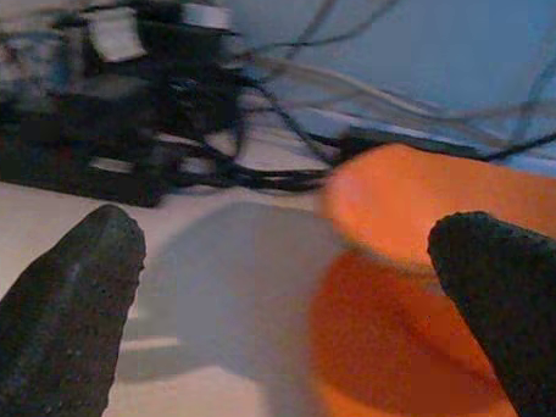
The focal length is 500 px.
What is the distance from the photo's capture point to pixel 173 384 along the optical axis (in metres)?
0.191

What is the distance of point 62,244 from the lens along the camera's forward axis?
0.269 ft

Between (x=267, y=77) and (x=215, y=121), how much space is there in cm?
9.6

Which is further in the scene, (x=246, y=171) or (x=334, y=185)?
(x=246, y=171)

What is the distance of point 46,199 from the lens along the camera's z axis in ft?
1.104

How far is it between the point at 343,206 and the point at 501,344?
0.132 meters

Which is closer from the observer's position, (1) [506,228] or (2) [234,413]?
(1) [506,228]

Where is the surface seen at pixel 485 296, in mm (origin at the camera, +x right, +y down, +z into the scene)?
(37, 16, 89)

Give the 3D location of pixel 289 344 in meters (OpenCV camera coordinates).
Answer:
(0.005, 0.062, 0.223)

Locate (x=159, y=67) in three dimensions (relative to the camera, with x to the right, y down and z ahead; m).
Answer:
(-0.124, -0.146, 0.500)

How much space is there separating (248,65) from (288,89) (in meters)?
0.059

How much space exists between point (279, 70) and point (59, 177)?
30.7cm

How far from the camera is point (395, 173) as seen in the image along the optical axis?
28.8cm

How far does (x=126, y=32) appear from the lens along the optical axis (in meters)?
0.484

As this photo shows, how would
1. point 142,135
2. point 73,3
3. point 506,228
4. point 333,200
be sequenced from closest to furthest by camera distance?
1. point 506,228
2. point 333,200
3. point 142,135
4. point 73,3

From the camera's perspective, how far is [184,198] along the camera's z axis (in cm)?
37.1

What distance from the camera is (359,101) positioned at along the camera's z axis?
21.28 inches

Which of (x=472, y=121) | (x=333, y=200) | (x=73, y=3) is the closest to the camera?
(x=333, y=200)

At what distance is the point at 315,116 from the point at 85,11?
26.7 centimetres

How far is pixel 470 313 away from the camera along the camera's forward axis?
0.094 metres

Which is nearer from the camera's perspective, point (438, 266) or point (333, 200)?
point (438, 266)

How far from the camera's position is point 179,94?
1.629ft

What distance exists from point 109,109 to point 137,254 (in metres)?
0.242
